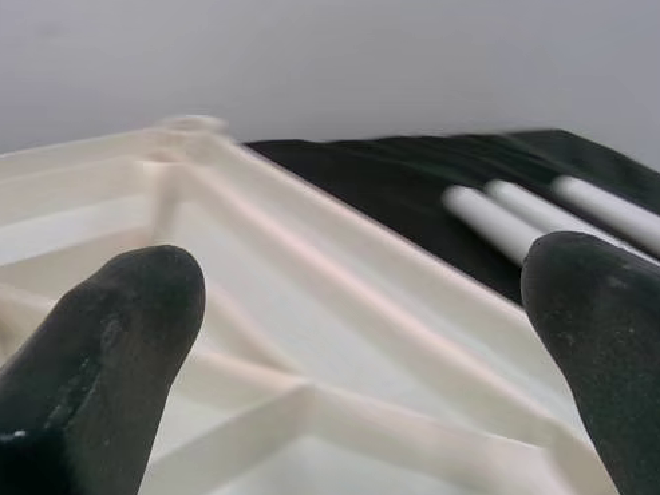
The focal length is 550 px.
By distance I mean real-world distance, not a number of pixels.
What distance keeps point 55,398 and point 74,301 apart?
1.8 centimetres

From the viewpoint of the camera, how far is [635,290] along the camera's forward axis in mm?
74

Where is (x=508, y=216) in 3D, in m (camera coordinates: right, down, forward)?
(0.132, -0.024, 0.403)

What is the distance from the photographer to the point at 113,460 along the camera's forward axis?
6.7cm

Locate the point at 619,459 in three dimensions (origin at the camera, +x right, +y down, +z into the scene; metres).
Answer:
(0.040, 0.030, 0.077)

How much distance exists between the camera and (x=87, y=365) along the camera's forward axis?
0.06 m

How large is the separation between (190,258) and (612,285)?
7.0 centimetres

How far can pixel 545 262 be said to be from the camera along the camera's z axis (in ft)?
0.31

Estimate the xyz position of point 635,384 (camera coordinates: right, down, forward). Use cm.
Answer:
(4.0, 1.8, 7.2)

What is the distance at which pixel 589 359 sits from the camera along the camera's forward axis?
0.270 feet

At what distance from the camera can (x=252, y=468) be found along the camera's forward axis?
0.741ft

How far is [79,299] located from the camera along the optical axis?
7.2cm

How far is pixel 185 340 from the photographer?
97 millimetres

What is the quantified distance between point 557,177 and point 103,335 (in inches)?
22.27

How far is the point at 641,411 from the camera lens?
0.07m

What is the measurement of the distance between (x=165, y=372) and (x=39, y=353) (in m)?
0.03
